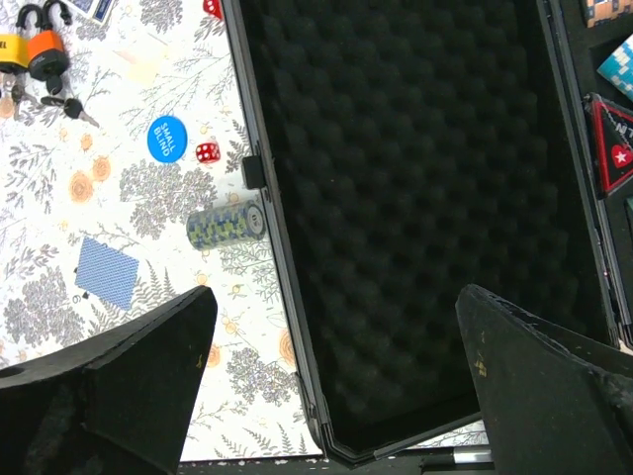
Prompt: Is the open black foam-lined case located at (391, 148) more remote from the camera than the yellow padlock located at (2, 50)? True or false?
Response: false

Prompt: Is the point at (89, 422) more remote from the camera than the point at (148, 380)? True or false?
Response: false

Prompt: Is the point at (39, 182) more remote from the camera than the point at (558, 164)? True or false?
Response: true

